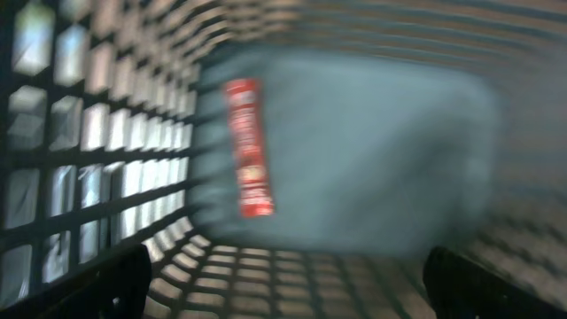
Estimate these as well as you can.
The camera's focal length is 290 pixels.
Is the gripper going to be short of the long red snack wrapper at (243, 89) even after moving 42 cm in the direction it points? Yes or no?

no

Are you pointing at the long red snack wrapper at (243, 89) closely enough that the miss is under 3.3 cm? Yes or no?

no

